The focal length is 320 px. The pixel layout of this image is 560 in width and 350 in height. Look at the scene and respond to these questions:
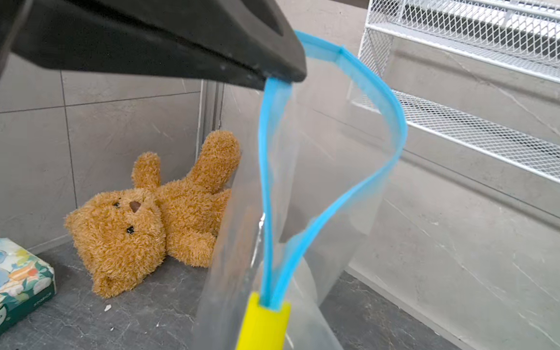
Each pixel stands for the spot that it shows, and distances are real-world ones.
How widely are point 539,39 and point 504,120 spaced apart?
0.308ft

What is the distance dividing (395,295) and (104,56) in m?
0.58

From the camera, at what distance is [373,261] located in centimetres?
57.7

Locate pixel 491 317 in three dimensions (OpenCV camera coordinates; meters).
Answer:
(0.322, 0.203, 0.475)

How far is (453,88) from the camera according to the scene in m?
0.45

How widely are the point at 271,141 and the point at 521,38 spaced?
431 mm

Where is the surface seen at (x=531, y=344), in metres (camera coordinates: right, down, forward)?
(0.366, 0.231, 0.449)

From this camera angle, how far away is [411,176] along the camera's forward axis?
0.51 metres

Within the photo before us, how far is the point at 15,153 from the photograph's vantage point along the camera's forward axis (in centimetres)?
47.6

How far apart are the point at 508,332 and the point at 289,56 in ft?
1.83

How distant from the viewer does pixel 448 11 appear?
40.8cm

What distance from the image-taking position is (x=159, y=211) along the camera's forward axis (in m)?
0.47

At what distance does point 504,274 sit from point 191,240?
45.5cm

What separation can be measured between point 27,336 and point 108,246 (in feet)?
0.40

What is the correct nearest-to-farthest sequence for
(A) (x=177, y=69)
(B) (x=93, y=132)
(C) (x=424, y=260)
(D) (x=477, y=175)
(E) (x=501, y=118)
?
(A) (x=177, y=69)
(E) (x=501, y=118)
(D) (x=477, y=175)
(C) (x=424, y=260)
(B) (x=93, y=132)

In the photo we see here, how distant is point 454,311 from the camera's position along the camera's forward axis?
50.7 cm

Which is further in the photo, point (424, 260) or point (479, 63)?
point (424, 260)

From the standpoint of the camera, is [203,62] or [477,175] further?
[477,175]

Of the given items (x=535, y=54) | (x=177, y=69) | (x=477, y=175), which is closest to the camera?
(x=177, y=69)

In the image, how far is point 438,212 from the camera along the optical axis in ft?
1.61

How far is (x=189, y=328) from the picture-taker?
0.42 m

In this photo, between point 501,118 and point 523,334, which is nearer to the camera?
point 501,118

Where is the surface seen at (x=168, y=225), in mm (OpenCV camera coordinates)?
(-166, 71, 484)
